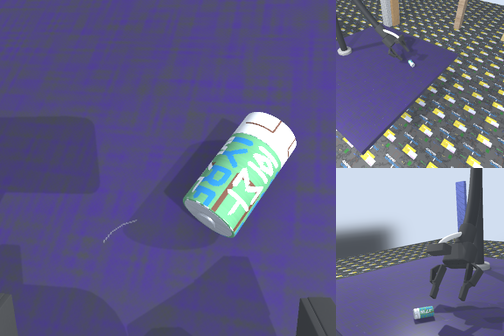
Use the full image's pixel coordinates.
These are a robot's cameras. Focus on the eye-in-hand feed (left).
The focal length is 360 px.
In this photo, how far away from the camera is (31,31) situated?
0.25 meters

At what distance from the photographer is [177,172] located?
175mm

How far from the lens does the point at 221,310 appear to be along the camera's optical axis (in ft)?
0.46

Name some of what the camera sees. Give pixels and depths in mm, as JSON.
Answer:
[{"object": "battery", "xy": [240, 173], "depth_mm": 139}]

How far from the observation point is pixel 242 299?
0.14 m

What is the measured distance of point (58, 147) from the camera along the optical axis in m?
0.20

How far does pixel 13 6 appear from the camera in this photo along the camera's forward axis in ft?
0.89

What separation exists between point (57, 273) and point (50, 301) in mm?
12

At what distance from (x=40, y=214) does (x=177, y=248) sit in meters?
0.07

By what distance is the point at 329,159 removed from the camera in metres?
0.16

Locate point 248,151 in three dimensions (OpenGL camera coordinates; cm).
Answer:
(3.2, 0.7, -14.3)

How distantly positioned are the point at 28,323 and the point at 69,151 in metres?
0.09

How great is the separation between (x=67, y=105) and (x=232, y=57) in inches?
3.95

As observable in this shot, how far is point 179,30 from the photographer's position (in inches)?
8.87

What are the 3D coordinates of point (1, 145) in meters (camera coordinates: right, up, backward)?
(-0.094, 0.013, -0.205)
